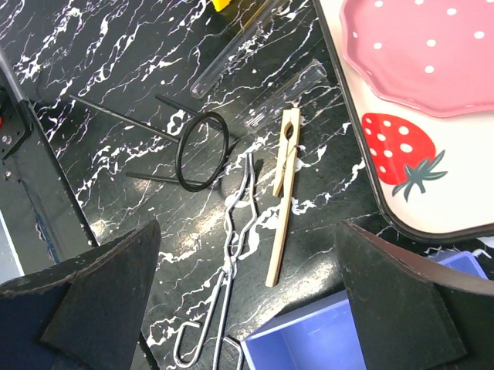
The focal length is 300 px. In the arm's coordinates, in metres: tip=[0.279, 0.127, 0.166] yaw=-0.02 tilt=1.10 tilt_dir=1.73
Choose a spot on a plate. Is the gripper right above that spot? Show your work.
Plate: pixel (422, 53)
Where the gripper would land: (303, 238)
Offset right in the picture ~ 0.119 m
Offset up in the picture ~ 0.160 m
Picture right, in the arm's axes = (cos(yaw), sin(yaw)) = (cos(-0.02), sin(-0.02)) = (1.000, -0.020)
Picture up, in the arm's axes = (-sin(yaw), cos(yaw)) = (0.020, 1.000)
Move = offset right * picture right + offset up * picture up = 0.119 * (1.000, -0.020) + 0.160 * (0.020, 1.000) = (0.122, 0.158) m
New position = tip + move = (0.279, 0.127) + (0.122, 0.158) = (0.401, 0.285) m
Distance to move = sqrt(0.122**2 + 0.158**2) = 0.200 m
Lined up (within 0.02 m)? 0.200 >= 0.02, so no
